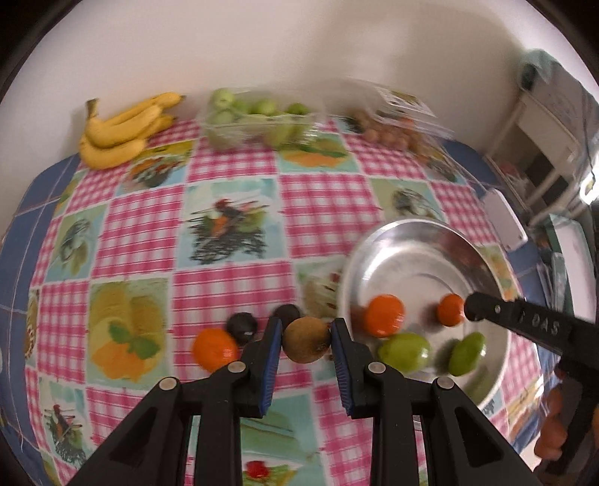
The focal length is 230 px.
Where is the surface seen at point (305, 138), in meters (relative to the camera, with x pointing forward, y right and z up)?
(0.300, 0.003, 0.182)

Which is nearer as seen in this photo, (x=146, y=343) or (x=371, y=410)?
(x=371, y=410)

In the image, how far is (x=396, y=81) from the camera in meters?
0.34

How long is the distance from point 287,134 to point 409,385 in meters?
0.33

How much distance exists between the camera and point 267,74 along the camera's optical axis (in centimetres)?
31.3

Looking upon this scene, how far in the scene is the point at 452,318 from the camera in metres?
0.20

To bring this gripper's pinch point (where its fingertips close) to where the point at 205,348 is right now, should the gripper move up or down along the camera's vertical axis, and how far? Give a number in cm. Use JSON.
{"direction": "down", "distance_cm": 3.2}

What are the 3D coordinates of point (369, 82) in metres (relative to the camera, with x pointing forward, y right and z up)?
(0.336, 0.130, 0.355)

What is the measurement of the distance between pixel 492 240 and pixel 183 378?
48.5 cm

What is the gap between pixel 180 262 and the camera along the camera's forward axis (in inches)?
8.64

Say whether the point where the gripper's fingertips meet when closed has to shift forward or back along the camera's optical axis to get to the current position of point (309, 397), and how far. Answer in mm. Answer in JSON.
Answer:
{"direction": "forward", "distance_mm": 48}

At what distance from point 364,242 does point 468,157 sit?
0.50m

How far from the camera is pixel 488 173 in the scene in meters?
0.43

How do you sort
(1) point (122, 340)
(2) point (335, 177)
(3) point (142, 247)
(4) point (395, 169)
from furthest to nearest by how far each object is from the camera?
1. (4) point (395, 169)
2. (2) point (335, 177)
3. (3) point (142, 247)
4. (1) point (122, 340)

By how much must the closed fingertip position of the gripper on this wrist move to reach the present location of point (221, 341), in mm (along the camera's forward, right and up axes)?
(35, -64, -27)

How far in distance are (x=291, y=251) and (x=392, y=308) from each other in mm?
118

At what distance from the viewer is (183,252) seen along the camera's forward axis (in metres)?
0.23

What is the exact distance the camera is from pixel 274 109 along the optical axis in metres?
0.33

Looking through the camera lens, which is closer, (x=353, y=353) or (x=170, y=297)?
(x=353, y=353)

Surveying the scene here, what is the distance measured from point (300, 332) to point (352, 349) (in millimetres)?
34

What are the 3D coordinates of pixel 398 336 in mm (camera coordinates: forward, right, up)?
(186, 84, -66)

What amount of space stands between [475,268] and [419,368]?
0.554ft

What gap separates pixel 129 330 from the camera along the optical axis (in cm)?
17.8

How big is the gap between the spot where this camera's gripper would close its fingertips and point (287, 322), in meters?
0.06

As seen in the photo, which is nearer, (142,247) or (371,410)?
(371,410)

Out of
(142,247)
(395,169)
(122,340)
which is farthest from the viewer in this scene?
(395,169)

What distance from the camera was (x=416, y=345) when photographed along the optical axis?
17.6 centimetres
